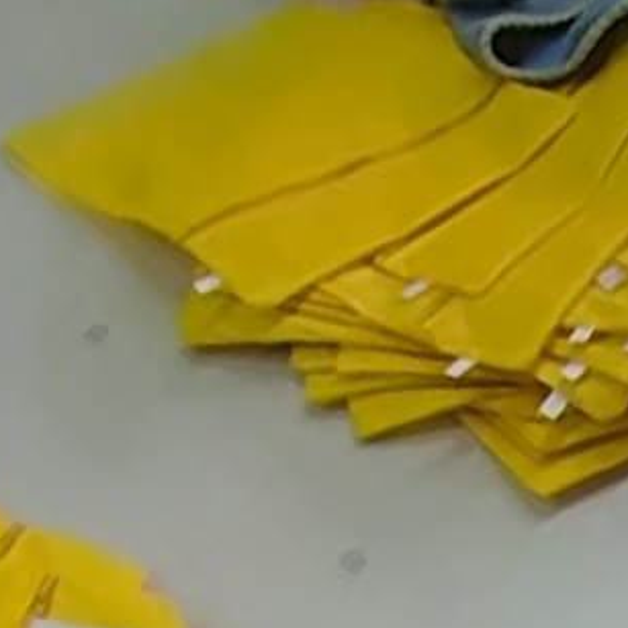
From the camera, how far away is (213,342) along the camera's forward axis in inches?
29.85

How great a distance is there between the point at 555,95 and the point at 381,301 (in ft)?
0.729

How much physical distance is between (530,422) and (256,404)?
149mm

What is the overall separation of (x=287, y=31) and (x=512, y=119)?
8.99 inches

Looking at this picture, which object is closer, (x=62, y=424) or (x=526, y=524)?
(x=526, y=524)

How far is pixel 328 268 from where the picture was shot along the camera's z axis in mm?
765

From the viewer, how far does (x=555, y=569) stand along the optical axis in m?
0.642

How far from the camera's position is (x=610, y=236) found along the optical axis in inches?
30.97

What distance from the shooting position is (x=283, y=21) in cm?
102.5

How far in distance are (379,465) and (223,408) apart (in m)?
0.096

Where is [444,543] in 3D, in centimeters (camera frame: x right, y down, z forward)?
(6.3, 11.0, 64.9)

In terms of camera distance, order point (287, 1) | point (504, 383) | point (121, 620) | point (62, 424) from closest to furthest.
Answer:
1. point (121, 620)
2. point (504, 383)
3. point (62, 424)
4. point (287, 1)

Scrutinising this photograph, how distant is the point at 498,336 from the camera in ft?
2.294

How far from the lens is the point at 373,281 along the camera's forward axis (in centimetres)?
75.5

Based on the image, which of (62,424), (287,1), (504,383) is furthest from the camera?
(287,1)

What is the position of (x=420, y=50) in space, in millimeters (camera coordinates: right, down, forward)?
(75, -185, 946)

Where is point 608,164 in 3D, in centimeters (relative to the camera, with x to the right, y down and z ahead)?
(18.1, -9.2, 82.1)

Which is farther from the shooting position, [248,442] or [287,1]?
[287,1]

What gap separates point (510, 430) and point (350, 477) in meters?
0.086

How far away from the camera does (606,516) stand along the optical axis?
2.148 ft

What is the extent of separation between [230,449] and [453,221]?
0.192 metres

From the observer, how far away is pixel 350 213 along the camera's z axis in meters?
0.802
